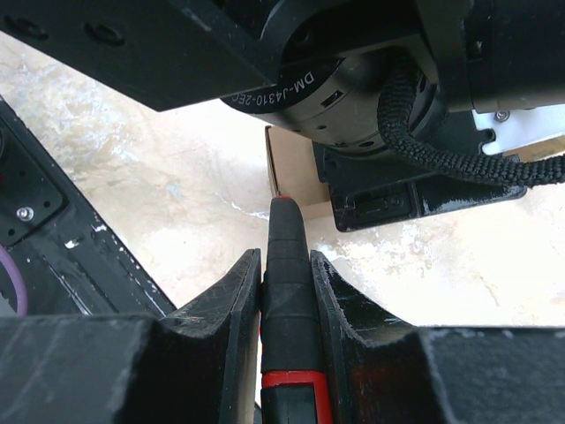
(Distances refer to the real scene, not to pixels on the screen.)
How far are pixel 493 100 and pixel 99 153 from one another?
1.174 feet

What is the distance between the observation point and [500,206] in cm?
34.3

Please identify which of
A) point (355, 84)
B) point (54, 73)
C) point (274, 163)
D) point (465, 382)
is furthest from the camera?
point (54, 73)

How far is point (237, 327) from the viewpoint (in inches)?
2.85

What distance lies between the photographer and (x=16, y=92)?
350 millimetres

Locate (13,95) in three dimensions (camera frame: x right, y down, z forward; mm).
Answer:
(-281, -124, 350)

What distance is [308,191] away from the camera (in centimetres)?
23.5

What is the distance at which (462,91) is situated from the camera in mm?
78

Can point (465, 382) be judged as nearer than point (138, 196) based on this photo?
Yes

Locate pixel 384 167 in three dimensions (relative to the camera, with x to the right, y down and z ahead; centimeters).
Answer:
(4.9, -2.6, 18.0)

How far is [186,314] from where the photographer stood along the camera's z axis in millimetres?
81

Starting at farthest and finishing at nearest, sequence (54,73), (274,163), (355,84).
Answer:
(54,73) → (274,163) → (355,84)

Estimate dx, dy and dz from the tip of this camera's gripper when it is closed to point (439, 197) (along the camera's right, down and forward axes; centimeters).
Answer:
(8.2, -2.9, 3.8)

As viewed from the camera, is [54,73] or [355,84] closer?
[355,84]

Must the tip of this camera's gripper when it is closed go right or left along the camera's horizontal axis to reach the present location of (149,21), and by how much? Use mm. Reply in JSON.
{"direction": "left", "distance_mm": 19}

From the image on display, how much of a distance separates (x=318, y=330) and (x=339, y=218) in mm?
138

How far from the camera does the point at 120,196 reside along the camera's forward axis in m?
0.34

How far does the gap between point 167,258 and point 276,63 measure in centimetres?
29.9

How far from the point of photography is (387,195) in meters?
0.19

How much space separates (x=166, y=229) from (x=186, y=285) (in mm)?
58

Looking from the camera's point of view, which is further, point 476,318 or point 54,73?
point 54,73

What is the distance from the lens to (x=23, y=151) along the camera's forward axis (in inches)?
13.13

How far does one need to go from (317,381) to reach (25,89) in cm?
42.3

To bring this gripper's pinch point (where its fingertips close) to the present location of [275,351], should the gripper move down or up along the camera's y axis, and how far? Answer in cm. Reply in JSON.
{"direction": "down", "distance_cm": 1.9}

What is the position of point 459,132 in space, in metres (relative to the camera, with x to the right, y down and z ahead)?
(0.078, -0.039, 0.158)

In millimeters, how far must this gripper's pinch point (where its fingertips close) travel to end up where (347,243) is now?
196
